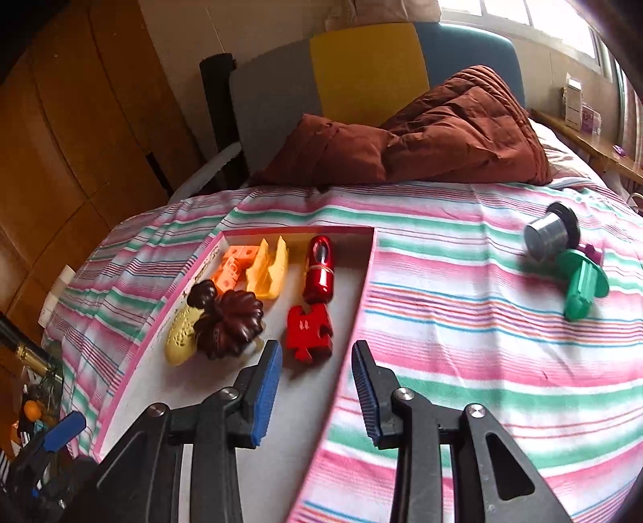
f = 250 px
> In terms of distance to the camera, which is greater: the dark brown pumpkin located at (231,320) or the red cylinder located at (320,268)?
the red cylinder
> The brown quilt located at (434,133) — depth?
272 millimeters
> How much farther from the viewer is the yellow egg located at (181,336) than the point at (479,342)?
35 millimeters
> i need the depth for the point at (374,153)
304 millimeters
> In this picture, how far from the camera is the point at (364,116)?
697 millimeters
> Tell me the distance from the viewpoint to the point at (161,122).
937 millimeters
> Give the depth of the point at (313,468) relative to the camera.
102 millimeters
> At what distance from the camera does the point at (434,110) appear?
345 millimeters
